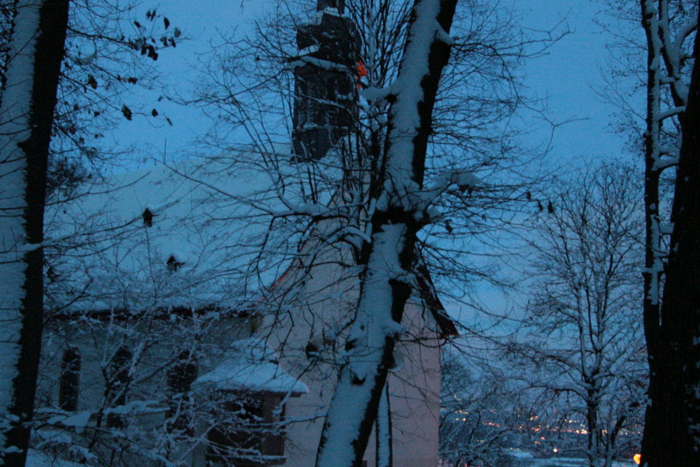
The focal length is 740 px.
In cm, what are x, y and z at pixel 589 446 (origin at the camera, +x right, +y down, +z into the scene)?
(603, 536, 1821)

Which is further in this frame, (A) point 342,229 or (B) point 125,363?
(B) point 125,363

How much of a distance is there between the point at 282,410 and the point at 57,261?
27.0 ft

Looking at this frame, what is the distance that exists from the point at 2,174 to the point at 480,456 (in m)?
31.6

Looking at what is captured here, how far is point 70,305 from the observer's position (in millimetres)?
10138

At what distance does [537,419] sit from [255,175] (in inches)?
456

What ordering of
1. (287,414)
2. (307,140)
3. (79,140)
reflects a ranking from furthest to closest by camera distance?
1. (287,414)
2. (307,140)
3. (79,140)

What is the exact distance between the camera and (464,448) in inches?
1266

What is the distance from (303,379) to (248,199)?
976cm

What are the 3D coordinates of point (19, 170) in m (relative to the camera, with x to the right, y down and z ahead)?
(-2.48, -0.46, 5.61)

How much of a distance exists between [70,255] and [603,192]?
15.3 metres

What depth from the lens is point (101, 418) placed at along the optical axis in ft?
33.1

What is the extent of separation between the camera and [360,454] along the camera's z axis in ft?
18.6

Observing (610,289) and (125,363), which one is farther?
(610,289)

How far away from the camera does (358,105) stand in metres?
11.5

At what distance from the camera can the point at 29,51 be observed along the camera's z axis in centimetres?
580

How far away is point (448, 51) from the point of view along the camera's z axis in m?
6.31

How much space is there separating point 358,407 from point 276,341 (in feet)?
40.6

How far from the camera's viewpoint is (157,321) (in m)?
14.9

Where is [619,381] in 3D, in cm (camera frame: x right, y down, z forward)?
(689, 381, 1860)

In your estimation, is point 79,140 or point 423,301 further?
point 423,301

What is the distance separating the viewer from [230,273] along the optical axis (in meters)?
8.76

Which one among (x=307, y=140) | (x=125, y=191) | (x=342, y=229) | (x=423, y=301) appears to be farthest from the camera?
(x=125, y=191)
